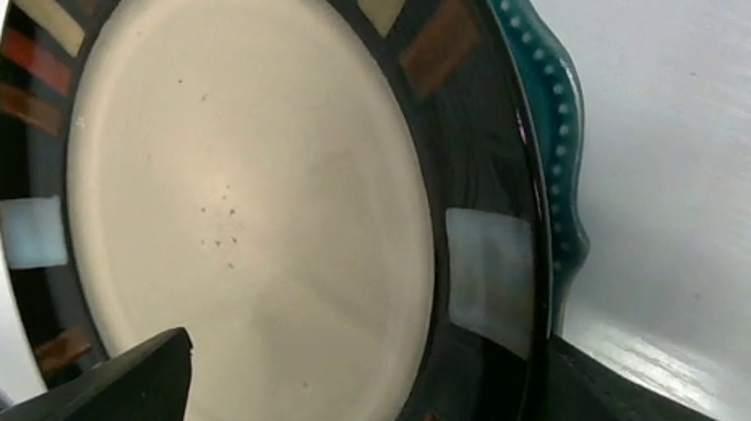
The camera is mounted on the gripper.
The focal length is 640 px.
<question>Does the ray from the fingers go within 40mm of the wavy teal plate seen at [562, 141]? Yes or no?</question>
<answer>no</answer>
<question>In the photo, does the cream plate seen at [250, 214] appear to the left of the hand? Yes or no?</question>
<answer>yes</answer>
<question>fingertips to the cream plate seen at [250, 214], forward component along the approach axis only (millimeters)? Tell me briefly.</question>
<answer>Around 50mm forward.</answer>
